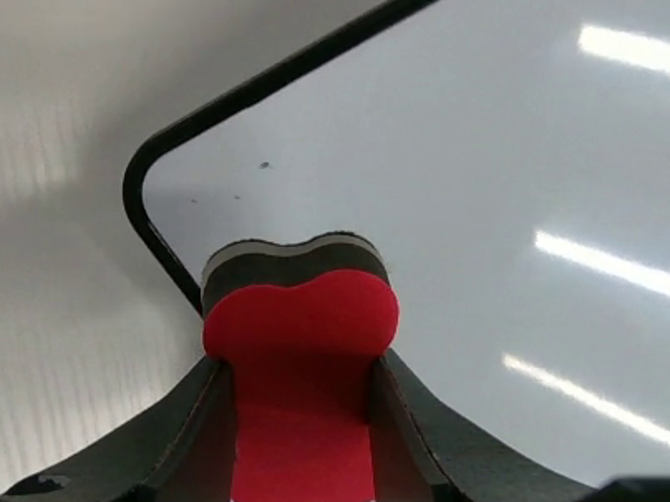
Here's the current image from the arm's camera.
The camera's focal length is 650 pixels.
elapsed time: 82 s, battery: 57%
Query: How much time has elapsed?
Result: 82 s
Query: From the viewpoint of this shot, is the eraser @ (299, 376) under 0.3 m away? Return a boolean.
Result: True
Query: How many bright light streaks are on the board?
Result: three
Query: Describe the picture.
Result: A gripper holds a red and dark grey eraser in front of a glossy white board with a black frame.
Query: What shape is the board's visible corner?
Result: rounded
